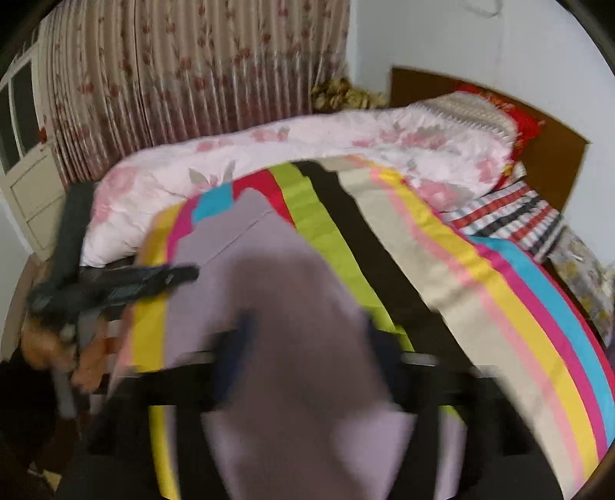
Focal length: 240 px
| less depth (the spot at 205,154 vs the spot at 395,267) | the spot at 395,267 |
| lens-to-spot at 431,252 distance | 26 cm |
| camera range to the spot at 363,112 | 108 cm |
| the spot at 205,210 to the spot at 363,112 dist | 112 cm |
